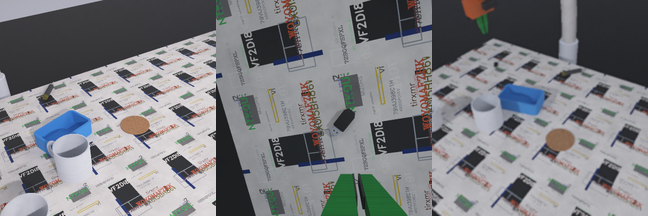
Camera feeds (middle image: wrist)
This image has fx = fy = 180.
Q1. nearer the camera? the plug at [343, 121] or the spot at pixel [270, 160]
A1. The plug at [343, 121]

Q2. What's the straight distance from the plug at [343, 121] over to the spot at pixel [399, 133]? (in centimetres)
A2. 8.3 cm

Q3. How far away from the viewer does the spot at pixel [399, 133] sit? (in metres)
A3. 0.256 m

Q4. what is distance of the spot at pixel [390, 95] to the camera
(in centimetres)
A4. 25.0 cm

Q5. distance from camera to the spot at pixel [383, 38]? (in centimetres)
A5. 23.9 cm

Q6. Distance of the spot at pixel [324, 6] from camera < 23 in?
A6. Yes

